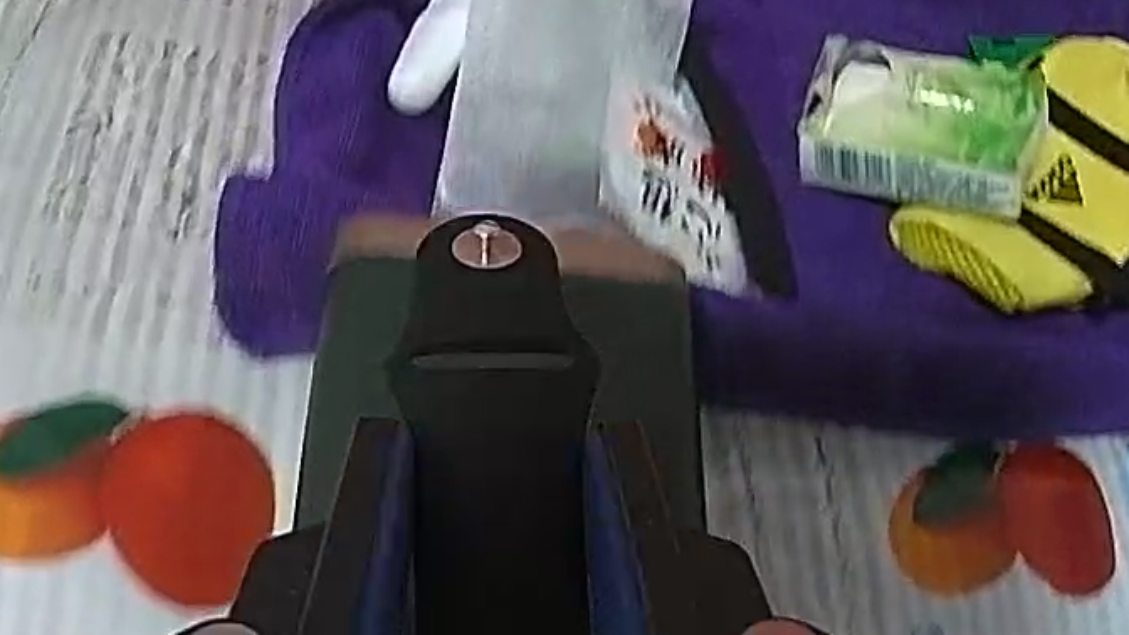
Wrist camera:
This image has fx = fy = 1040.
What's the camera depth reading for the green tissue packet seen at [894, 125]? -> 30.2 centimetres
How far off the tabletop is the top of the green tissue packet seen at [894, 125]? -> 5.5 centimetres
